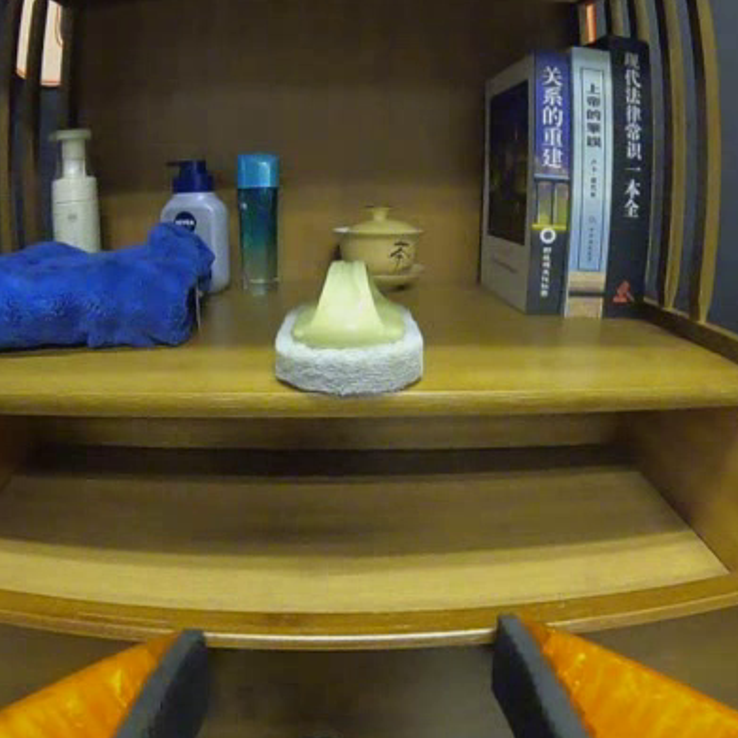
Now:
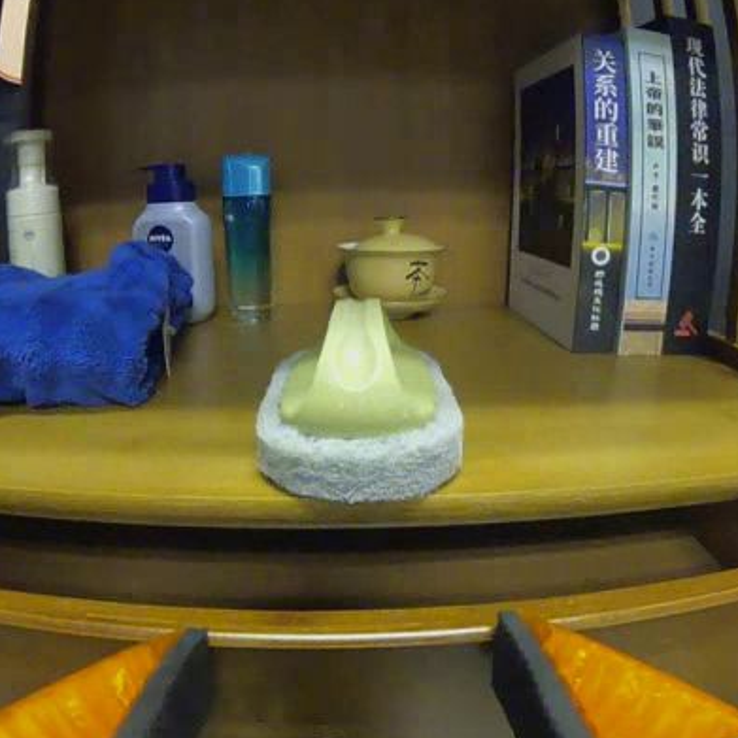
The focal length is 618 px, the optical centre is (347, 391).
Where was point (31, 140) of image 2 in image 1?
[73, 138]
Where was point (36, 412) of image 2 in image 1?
[95, 351]
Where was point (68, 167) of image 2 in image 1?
[103, 162]
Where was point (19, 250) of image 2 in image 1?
[63, 230]
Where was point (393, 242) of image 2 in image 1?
[380, 226]
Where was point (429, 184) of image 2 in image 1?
[412, 177]
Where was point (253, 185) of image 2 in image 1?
[264, 179]
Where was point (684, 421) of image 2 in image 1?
[603, 358]
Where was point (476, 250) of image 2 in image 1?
[452, 233]
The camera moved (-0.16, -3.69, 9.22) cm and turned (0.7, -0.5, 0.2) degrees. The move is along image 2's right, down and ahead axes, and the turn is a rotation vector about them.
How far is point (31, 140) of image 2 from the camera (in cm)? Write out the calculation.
Same point in image 1: (73, 138)
Lens distortion: too large to triangulate
Estimated depth ~ 40.7 cm
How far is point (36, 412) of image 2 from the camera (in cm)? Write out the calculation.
Same point in image 1: (95, 351)
Lens distortion: too large to triangulate
Estimated depth ~ 28.5 cm
